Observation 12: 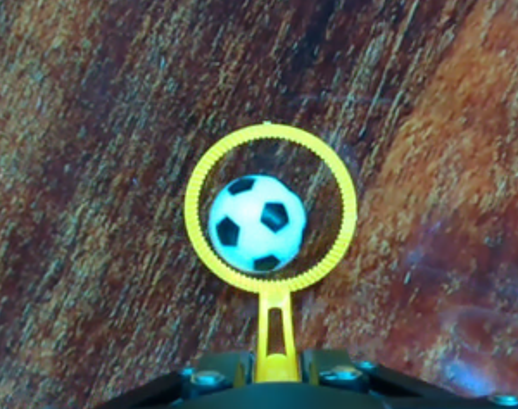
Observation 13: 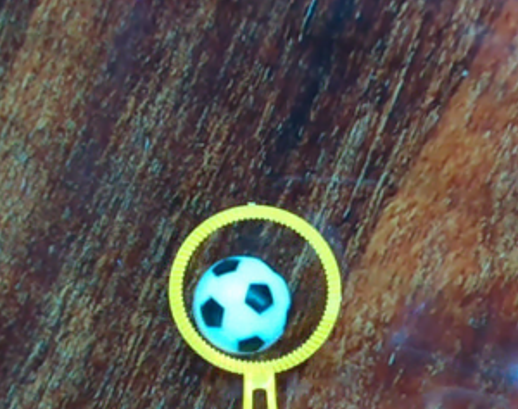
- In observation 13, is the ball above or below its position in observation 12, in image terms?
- Below.
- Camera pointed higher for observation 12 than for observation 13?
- No.
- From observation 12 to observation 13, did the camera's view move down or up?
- Up.
